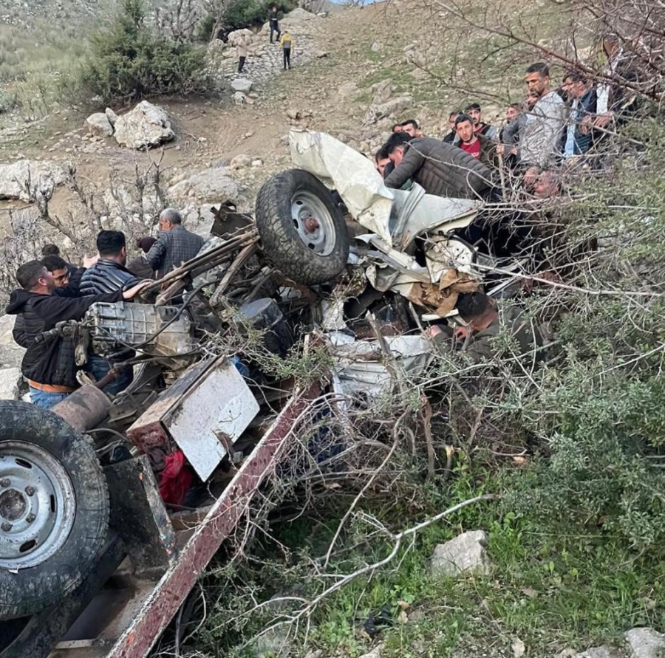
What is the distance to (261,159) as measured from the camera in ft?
43.8

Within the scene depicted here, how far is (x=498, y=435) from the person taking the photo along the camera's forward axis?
162 inches

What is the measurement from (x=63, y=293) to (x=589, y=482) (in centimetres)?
376

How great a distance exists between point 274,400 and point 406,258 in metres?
1.44

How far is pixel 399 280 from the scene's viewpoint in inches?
197

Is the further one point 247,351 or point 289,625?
point 247,351

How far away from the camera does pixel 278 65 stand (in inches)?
725

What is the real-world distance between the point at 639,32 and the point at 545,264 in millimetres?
1682

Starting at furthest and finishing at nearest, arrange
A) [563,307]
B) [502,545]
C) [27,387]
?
[27,387]
[563,307]
[502,545]

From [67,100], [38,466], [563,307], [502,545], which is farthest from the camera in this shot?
[67,100]

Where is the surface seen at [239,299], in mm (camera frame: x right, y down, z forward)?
(-626, -198, 4664)

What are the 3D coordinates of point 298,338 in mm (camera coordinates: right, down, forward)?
(-235, 66, 4758)

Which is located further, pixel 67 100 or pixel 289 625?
pixel 67 100

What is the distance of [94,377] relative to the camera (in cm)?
447

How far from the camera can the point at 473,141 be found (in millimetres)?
6164

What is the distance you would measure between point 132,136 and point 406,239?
11093 mm

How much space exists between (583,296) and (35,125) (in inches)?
616

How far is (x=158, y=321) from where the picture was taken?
13.6 feet

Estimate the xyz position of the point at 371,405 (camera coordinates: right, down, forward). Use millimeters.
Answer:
(222, 440, 3980)

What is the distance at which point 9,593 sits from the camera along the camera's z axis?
254cm

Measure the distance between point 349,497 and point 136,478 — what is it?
1.38m

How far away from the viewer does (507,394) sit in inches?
144

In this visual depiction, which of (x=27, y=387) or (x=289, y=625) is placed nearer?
(x=289, y=625)
